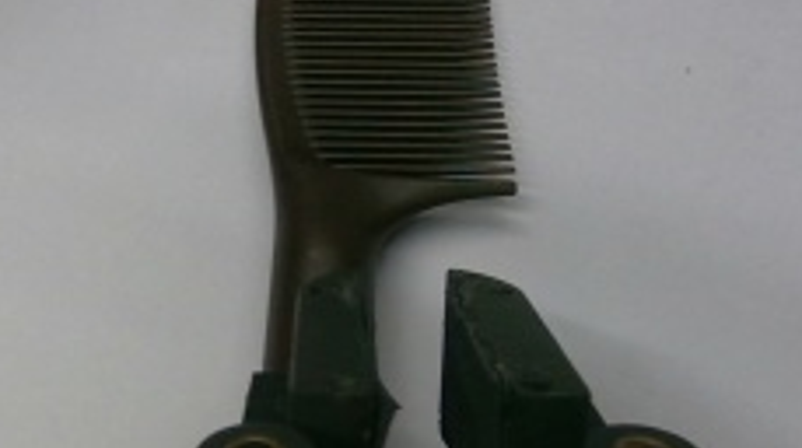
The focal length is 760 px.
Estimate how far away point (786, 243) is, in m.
0.138
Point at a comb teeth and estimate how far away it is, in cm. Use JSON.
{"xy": [386, 33], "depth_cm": 16.4}
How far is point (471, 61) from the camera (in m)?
0.162
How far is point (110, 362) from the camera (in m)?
0.143
